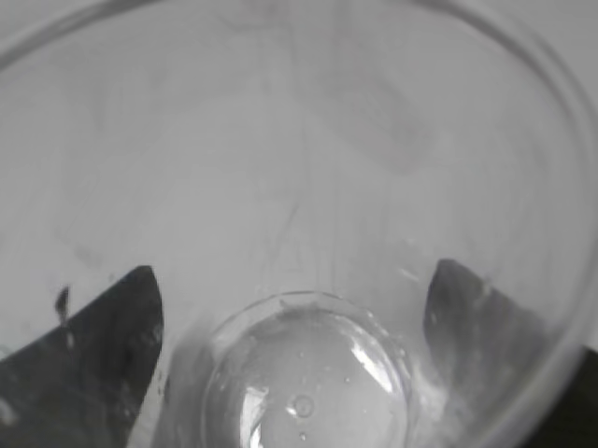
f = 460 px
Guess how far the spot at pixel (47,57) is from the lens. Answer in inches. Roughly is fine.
Approximately 9 inches.
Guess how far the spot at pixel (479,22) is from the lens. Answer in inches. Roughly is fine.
Approximately 8 inches.
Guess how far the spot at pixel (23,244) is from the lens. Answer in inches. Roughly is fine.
Approximately 6 inches.
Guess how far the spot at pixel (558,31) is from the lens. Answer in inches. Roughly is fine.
Approximately 7 inches.
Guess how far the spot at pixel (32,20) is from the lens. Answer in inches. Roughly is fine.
Approximately 10 inches.
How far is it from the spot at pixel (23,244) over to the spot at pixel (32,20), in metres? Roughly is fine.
Approximately 0.15 metres.
